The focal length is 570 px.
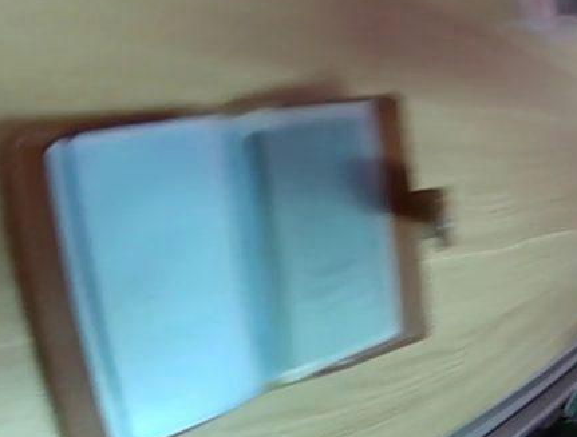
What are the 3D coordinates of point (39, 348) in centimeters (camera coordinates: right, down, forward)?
(-7.2, 3.8, 14.9)

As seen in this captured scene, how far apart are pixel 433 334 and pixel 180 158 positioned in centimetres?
17.8

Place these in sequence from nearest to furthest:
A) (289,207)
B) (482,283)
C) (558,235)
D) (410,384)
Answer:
(289,207)
(410,384)
(482,283)
(558,235)

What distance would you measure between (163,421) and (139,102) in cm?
10.2

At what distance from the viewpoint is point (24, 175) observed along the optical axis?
0.147 meters

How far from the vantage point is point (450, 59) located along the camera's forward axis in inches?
12.05

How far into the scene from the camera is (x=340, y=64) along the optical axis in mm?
240

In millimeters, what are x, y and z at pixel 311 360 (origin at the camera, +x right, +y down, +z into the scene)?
(9, 52, 203)

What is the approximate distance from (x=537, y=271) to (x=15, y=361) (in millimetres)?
362

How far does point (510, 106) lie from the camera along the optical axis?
1.193 ft

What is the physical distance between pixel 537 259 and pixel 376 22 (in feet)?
0.758

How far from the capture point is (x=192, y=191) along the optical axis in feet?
0.573

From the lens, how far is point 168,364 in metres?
0.167

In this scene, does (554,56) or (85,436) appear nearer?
(85,436)

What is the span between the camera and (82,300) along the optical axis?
150 mm

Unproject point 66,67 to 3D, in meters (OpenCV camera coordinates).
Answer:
(-0.066, -0.046, 0.156)

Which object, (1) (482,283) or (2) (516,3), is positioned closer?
(1) (482,283)

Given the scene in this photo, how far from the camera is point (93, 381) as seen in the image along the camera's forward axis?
0.502ft

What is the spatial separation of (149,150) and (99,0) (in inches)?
2.08

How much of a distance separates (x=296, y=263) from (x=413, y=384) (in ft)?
0.390

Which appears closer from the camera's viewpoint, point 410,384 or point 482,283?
point 410,384

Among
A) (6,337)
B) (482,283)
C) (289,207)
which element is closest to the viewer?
(6,337)

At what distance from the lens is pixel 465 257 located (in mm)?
311
